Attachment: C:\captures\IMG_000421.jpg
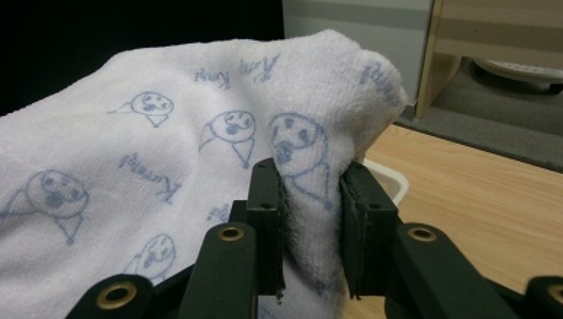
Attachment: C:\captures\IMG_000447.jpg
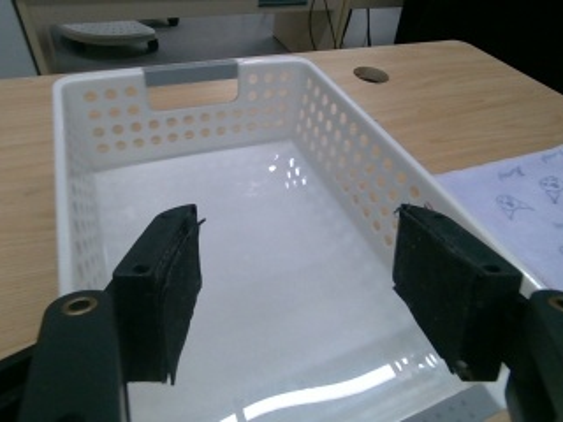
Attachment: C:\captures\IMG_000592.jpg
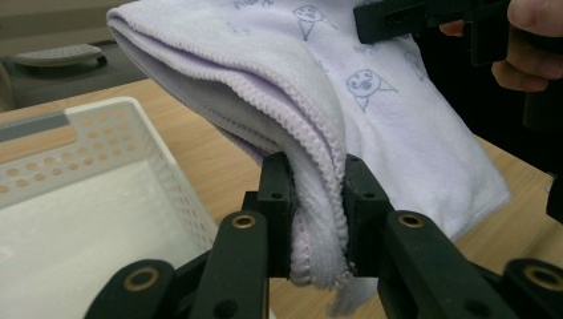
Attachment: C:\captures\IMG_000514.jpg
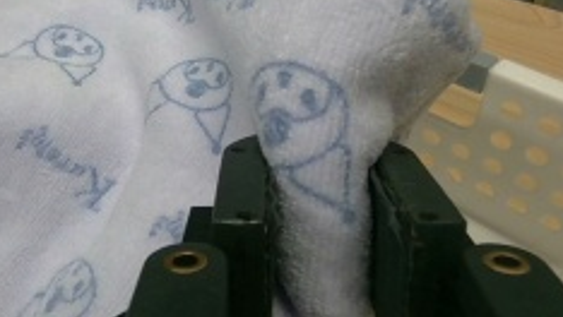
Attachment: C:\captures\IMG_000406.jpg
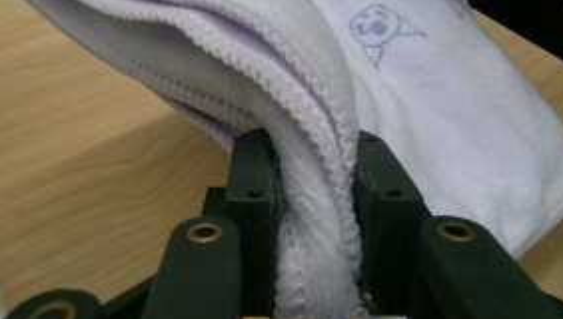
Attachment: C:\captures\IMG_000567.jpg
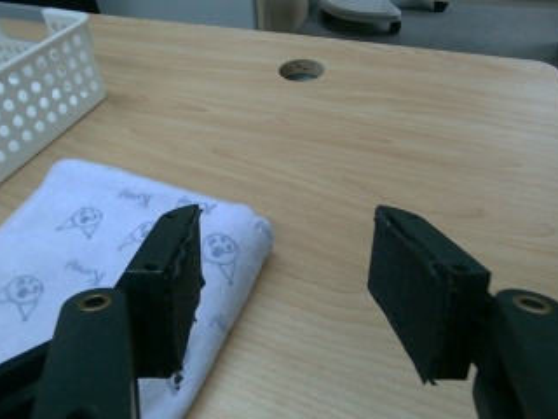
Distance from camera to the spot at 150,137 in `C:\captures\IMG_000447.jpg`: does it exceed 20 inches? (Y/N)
N
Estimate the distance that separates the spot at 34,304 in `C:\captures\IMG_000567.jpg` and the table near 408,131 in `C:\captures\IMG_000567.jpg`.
approximately 12.1 inches
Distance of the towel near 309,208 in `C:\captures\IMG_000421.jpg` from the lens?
approximately 3.4 inches
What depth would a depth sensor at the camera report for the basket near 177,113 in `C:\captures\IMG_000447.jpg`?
approximately 12.7 inches
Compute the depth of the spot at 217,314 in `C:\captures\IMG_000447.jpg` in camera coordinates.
approximately 9.6 inches
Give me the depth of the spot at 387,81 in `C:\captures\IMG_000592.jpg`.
approximately 6.7 inches
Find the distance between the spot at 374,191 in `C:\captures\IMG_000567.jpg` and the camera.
approximately 11.3 inches
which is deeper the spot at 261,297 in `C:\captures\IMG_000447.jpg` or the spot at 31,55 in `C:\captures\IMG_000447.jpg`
the spot at 31,55 in `C:\captures\IMG_000447.jpg`
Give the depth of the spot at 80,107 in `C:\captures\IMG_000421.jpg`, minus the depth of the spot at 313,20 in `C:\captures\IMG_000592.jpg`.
-1.4 inches
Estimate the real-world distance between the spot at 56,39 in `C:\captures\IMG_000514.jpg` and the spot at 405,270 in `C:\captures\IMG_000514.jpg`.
approximately 4.6 inches
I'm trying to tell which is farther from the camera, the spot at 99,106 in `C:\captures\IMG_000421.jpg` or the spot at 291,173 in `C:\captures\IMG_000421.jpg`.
the spot at 99,106 in `C:\captures\IMG_000421.jpg`
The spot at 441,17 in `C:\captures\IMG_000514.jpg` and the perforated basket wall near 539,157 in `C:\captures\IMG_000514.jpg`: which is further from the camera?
the perforated basket wall near 539,157 in `C:\captures\IMG_000514.jpg`
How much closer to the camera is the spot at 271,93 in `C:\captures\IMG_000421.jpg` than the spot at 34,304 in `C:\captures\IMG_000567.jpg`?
4.2 inches
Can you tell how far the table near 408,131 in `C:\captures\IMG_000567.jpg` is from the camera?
approximately 13.2 inches
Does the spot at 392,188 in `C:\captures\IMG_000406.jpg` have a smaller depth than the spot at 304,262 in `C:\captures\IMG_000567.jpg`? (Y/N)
Y
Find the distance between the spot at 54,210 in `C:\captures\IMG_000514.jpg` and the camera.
approximately 4.3 inches
